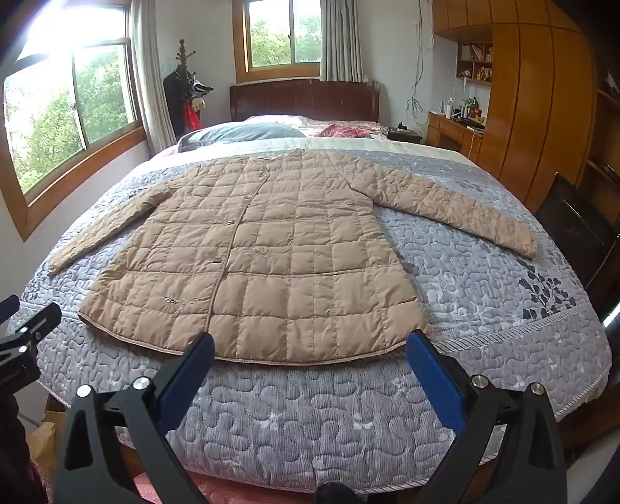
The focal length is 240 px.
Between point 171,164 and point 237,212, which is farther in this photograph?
point 171,164

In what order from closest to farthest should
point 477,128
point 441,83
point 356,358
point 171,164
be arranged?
point 356,358, point 171,164, point 477,128, point 441,83

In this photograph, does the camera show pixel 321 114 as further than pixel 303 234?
Yes

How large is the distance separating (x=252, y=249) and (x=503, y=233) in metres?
0.415

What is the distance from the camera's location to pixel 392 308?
21.4 centimetres

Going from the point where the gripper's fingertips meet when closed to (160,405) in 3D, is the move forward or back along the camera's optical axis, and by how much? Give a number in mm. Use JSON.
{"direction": "back", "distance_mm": 73}

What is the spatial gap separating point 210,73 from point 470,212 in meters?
3.406

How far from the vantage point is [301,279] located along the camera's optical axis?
0.250 m

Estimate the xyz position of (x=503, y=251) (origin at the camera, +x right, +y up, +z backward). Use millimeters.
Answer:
(325, 20, -296)

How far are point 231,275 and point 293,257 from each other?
0.073 meters

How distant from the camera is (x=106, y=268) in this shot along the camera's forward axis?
0.857 ft

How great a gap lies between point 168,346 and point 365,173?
441 mm

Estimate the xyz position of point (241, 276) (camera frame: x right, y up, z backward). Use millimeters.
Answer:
(-74, -13, -254)

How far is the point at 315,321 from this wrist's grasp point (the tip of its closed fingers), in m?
0.086

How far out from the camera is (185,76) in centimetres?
168.0

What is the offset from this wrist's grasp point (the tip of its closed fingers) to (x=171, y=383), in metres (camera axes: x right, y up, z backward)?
(-0.049, -0.006, 0.064)

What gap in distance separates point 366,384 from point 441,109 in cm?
377.4

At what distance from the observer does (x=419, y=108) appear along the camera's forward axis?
100.38 inches

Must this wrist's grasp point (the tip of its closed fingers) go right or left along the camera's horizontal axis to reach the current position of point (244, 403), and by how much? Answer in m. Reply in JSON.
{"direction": "left", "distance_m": 0.055}

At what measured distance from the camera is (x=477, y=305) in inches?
8.98

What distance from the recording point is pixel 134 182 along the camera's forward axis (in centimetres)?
69.8

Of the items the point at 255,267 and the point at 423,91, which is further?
the point at 423,91

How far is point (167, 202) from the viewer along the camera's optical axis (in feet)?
1.299

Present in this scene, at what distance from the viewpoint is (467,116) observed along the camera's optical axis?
2.309m

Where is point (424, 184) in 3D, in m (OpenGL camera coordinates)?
(0.237, 0.161, -0.423)

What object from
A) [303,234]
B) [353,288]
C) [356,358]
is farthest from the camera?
[303,234]

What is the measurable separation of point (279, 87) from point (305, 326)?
3133 mm
